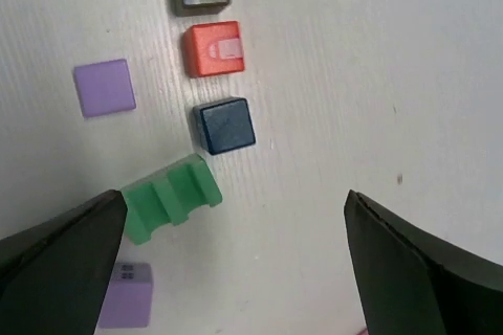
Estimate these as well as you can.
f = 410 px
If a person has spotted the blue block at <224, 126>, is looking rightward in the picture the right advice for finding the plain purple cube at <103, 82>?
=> no
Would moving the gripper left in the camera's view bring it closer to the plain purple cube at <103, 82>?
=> yes
